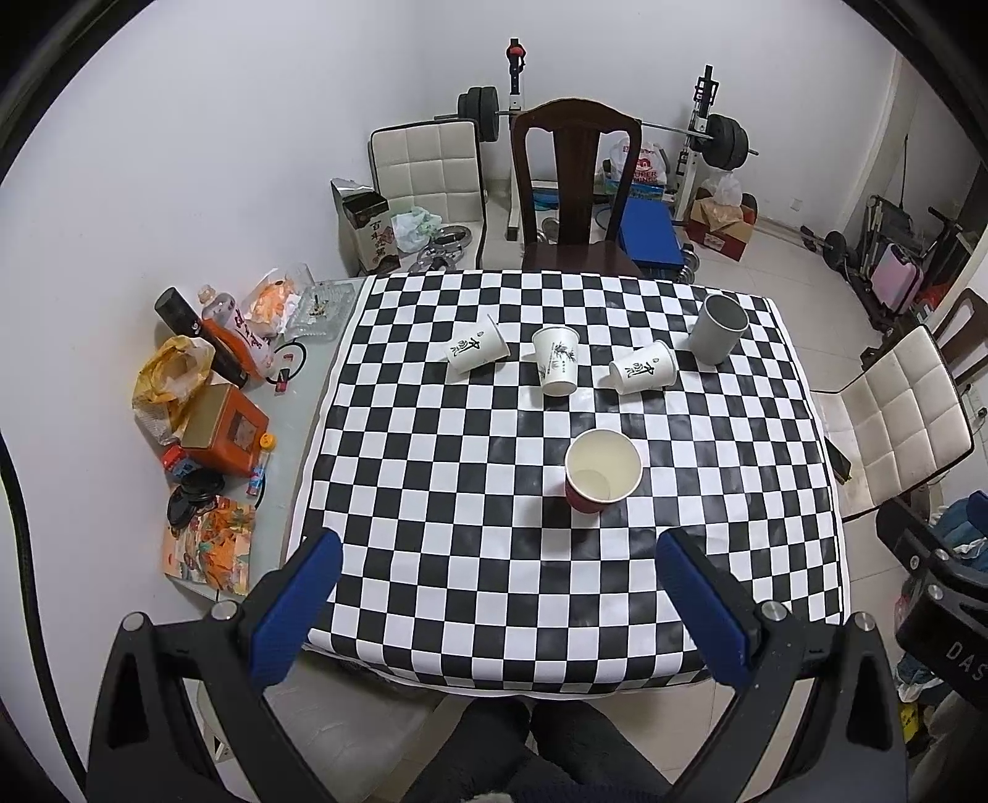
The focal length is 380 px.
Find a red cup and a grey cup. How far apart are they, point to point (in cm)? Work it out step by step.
Red cup: at (602, 471), depth ≈ 41.7 cm
Grey cup: at (717, 329), depth ≈ 52.2 cm
Offset across the image ≈ 30.4 cm
Depth offset = 52.2 − 41.7 = 10.5 cm
Total distance = √(offset across the image² + depth offset²) = √(30.4² + 10.5²) = 32.2 cm
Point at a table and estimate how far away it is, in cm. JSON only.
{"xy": [396, 624], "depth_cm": 42.0}
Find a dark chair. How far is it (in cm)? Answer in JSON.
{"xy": [578, 180], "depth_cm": 105.7}
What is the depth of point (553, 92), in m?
1.578
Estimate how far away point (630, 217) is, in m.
1.612
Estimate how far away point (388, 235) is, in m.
1.096
